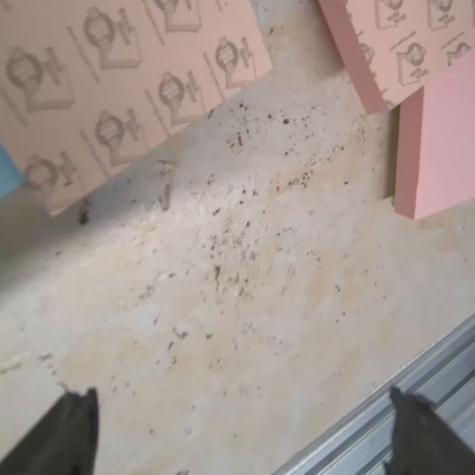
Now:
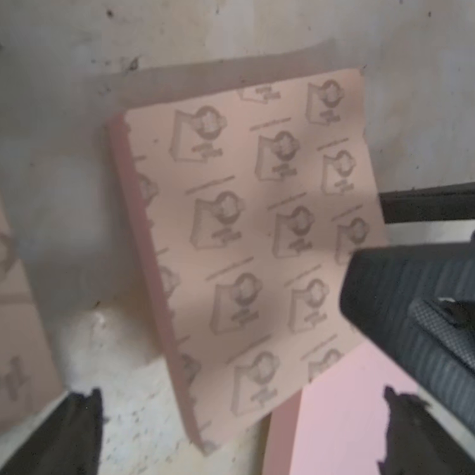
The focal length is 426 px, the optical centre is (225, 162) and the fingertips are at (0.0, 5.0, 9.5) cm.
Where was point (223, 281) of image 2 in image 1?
out of view
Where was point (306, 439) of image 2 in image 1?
[427, 151]
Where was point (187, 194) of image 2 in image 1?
out of view
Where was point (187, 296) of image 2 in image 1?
[357, 3]
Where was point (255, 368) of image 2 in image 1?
[410, 54]
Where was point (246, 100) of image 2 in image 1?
out of view
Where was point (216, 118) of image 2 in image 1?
out of view
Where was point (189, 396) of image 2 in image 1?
[370, 71]
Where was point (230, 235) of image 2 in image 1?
out of view
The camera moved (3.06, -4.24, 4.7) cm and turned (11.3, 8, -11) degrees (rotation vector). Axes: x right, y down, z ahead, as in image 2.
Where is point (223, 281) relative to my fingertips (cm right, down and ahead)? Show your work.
Match in image 1: out of view, so can't triangulate
Depth by eye ≈ 9.6 cm
Right of the camera ≈ -0.1 cm
Down from the camera ≈ 2.5 cm
Offset = (right, down, depth) − fingertips = (-0.1, 2.5, 9.6) − (0.0, 5.0, 9.5) = (-0.1, -2.5, 0.1) cm
Between the fingers? no
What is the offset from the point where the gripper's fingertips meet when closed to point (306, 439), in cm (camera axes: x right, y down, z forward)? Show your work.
Match in image 1: (427, 151)
Lens distortion: small, but non-square pixels can throw off triangulation
Depth by eye ≈ 14.6 cm
Right of the camera ≈ 2.7 cm
Down from the camera ≈ 8.9 cm
Offset = (right, down, depth) − fingertips = (2.7, 8.9, 14.6) − (0.0, 5.0, 9.5) = (2.7, 3.9, 5.1) cm
Between the fingers? no
